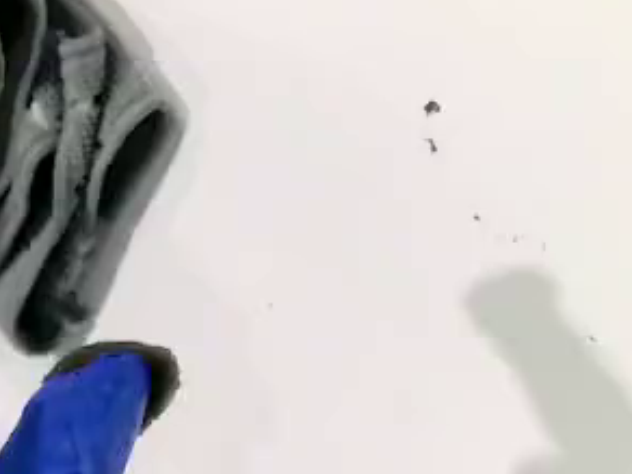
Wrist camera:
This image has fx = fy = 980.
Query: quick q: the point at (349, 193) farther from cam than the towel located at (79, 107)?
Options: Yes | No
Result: No
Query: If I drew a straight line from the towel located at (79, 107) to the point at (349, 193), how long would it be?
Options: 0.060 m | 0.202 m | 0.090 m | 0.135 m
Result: 0.090 m
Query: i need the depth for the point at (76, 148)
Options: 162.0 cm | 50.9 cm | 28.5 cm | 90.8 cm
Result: 28.5 cm
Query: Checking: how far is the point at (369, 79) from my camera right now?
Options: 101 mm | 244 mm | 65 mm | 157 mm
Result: 244 mm
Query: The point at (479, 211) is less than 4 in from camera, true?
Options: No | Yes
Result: No
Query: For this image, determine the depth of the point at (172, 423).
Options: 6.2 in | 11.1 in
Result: 11.1 in
